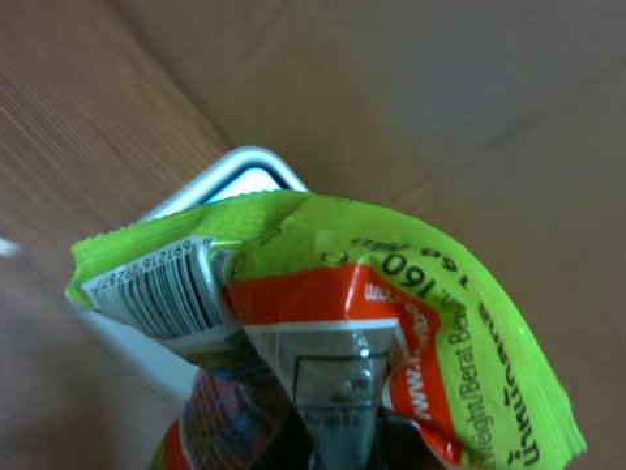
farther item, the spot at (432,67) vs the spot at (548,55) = spot at (432,67)
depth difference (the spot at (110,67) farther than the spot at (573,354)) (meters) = 0.051
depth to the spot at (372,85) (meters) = 0.268
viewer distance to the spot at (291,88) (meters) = 0.301
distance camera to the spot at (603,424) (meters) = 0.308
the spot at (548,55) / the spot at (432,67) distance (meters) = 0.062
